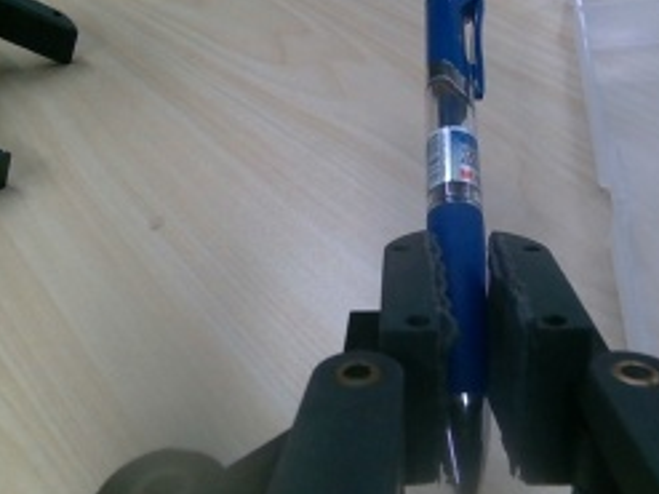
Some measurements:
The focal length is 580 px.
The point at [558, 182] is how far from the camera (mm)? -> 186mm.
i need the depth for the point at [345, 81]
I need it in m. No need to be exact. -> 0.25m.
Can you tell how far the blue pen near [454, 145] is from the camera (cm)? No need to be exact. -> 11cm.
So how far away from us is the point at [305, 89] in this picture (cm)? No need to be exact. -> 25cm.
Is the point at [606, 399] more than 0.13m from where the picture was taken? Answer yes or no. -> No.
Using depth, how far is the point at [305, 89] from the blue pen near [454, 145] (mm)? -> 146mm.
